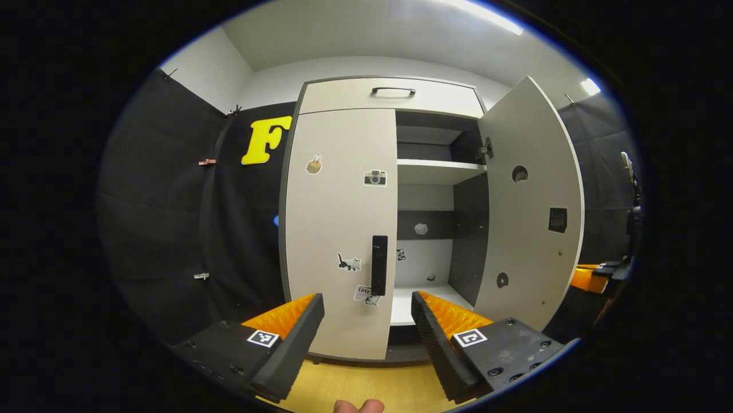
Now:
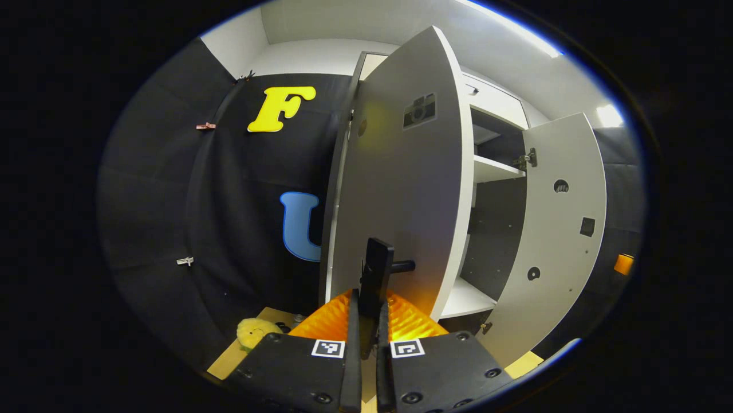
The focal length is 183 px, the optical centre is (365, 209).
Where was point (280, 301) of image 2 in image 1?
hidden
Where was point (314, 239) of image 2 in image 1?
hidden
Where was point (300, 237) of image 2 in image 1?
hidden
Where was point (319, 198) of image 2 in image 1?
hidden
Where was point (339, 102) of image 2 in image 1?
hidden
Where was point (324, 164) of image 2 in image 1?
hidden
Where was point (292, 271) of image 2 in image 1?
hidden
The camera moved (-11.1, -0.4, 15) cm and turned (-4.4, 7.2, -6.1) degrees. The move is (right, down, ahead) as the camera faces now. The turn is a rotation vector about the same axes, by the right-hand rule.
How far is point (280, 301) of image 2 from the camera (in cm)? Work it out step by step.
Same point in image 1: hidden, so can't triangulate
Estimated depth: about 35.5 cm
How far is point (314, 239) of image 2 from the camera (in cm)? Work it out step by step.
Same point in image 1: hidden, so can't triangulate
Estimated depth: about 37.1 cm
